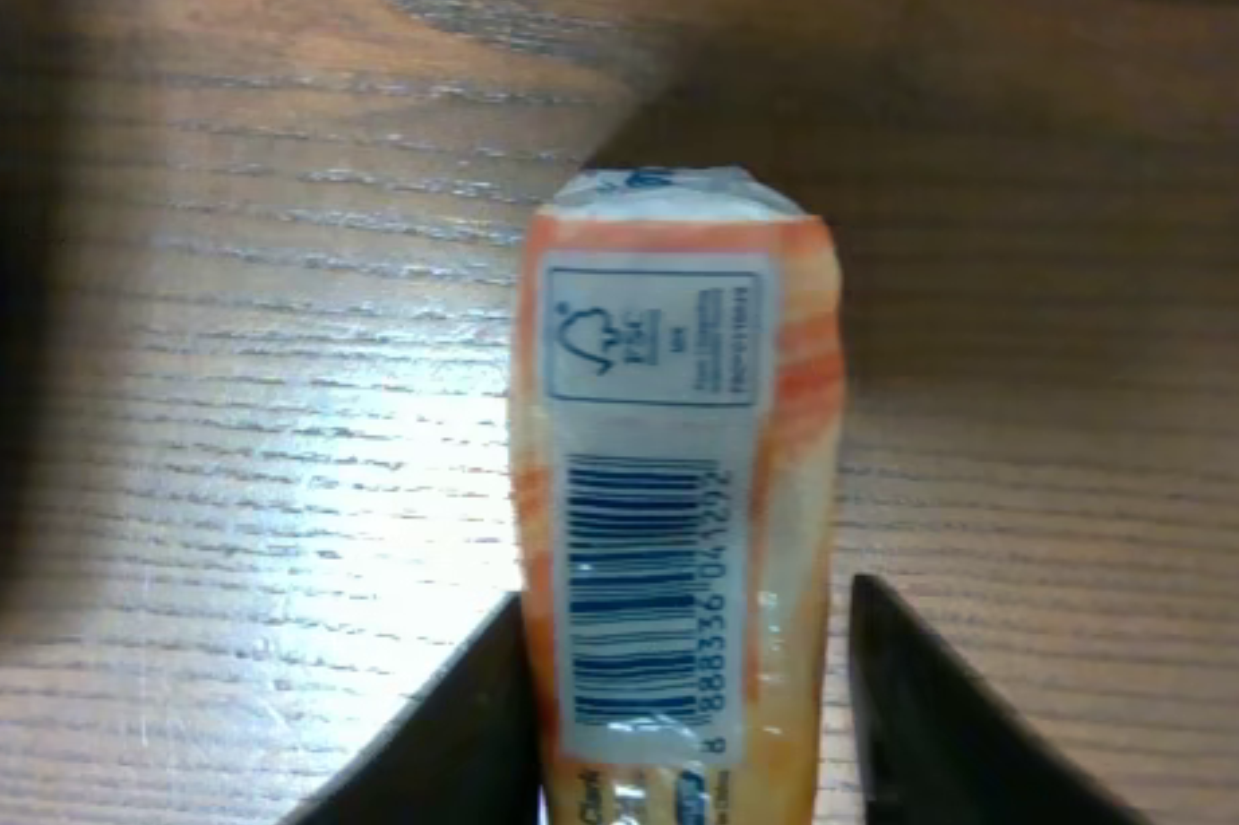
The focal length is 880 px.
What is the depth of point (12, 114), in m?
0.115
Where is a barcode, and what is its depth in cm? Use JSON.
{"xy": [649, 614], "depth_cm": 7.5}
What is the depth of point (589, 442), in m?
0.073
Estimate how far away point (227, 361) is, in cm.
12.3
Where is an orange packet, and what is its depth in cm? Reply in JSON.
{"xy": [678, 358], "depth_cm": 7.1}
